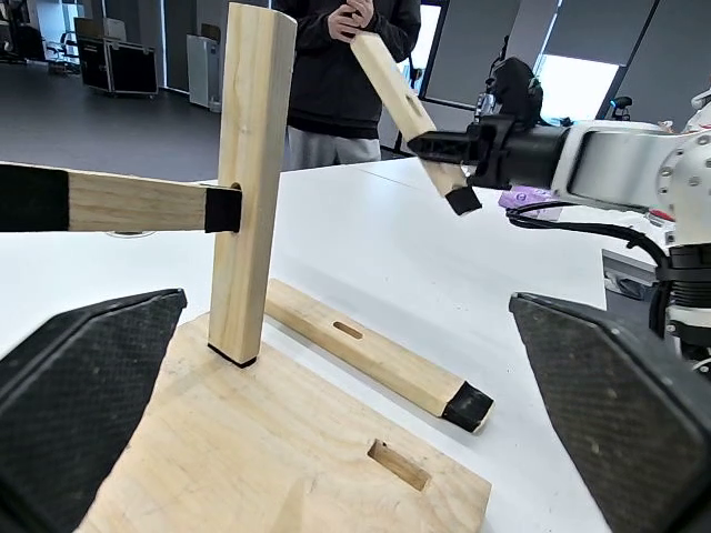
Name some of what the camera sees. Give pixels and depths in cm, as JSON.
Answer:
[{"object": "standing leg", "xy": [250, 178], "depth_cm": 20.0}, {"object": "board", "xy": [243, 454], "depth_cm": 18.4}]

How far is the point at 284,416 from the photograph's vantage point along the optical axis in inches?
8.23

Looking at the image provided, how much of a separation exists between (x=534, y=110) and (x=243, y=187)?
0.749 ft

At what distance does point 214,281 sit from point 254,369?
0.07m

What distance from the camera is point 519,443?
25.2 cm

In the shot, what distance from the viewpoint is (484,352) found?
1.102ft

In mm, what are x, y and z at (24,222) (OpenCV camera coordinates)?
(-139, -26, 140)

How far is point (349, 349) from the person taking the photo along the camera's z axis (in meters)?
0.28

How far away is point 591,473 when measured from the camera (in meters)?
0.07

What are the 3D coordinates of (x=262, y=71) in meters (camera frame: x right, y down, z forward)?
(-0.050, -0.115, 0.181)

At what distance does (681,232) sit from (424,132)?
19.8 cm

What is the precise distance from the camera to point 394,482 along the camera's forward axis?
0.617 ft

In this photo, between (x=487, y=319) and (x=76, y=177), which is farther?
(x=487, y=319)

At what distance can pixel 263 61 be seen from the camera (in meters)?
0.18

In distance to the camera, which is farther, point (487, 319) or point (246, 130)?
point (487, 319)

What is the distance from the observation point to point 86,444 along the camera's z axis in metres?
0.06

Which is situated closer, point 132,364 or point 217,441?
point 132,364
